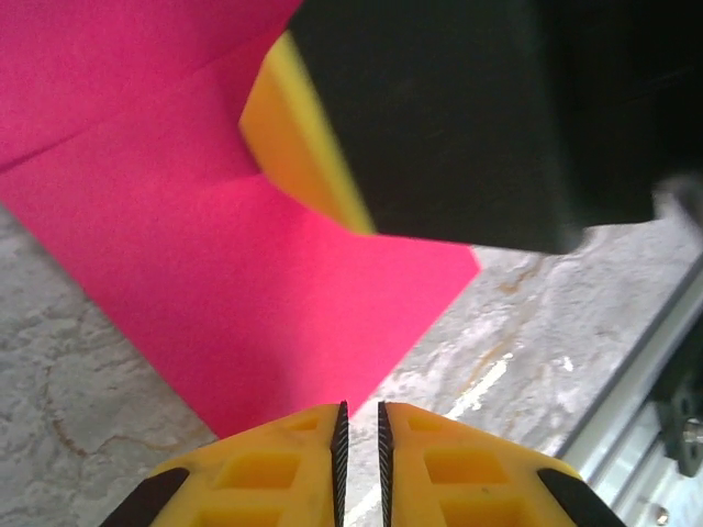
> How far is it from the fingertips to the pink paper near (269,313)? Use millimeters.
36 millimeters.
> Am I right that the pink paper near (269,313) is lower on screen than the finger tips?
No.
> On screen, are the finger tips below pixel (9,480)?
No.
